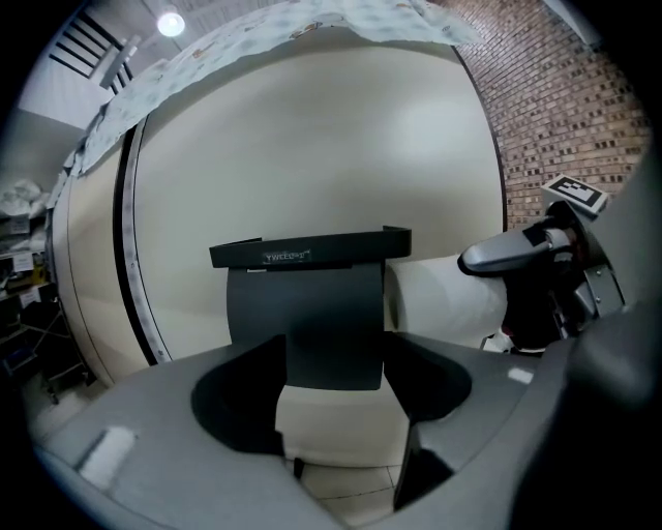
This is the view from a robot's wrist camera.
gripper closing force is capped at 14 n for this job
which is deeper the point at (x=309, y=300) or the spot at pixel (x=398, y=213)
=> spot at pixel (x=398, y=213)
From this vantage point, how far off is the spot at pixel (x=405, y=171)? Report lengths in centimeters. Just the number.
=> 18.2
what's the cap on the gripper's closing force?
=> 14 n
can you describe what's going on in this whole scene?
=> a wide fisheye view looks over a pale, cream-coloured surface, with grey gripper parts along the bottom and a dark object between them. a white cylinder sits to the right of the dark object, and a patterned cloth runs along the far edge. there's a brick-patterned area at the upper right and cluttered shelves on the left.
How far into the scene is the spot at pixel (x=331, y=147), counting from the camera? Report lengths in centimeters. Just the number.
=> 18.6
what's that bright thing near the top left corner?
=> it's a round ceiling light that's switched on.
